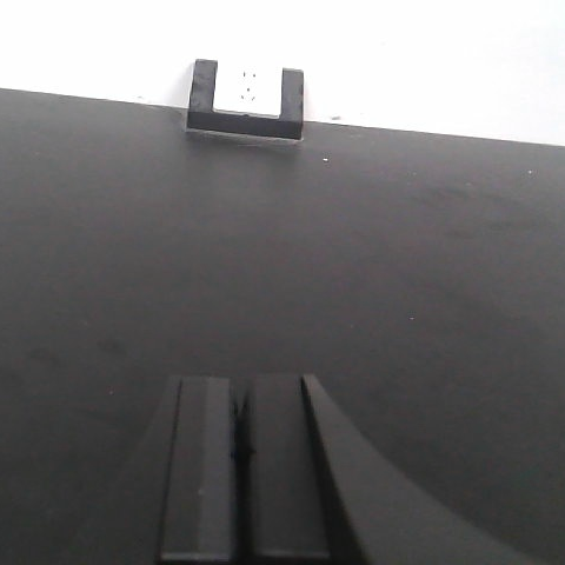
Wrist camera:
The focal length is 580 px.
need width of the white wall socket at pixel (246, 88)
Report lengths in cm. Approximately 8.3 cm.
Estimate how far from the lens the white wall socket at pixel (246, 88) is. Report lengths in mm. Approximately 747 mm.
